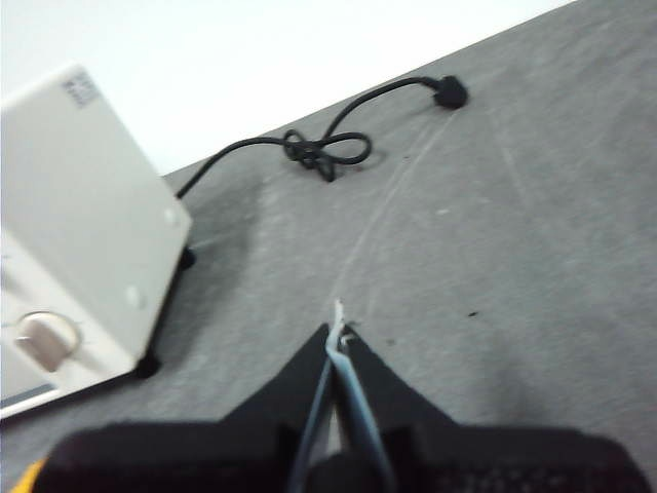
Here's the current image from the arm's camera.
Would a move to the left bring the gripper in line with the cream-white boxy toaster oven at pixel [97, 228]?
yes
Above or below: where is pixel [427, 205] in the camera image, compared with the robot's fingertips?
above
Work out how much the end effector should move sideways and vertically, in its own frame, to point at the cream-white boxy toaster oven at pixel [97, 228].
left 0.167 metres, then down 0.035 metres
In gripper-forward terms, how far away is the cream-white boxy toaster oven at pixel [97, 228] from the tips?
around 0.193 metres
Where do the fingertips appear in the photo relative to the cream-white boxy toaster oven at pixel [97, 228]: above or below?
below
